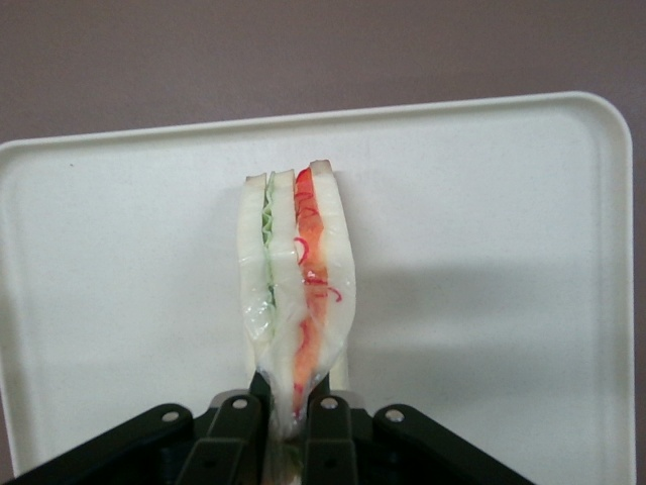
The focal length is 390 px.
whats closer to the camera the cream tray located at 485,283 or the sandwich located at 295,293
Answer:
The sandwich.
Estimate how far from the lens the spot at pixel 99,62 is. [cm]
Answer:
Approximately 23.1cm.
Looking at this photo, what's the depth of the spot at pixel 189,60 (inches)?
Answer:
Approximately 9.1in.
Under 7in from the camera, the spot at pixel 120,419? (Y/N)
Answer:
N.
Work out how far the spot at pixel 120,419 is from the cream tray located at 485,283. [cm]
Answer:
Approximately 24.5cm.
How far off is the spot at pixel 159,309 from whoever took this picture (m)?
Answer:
Approximately 0.242m.
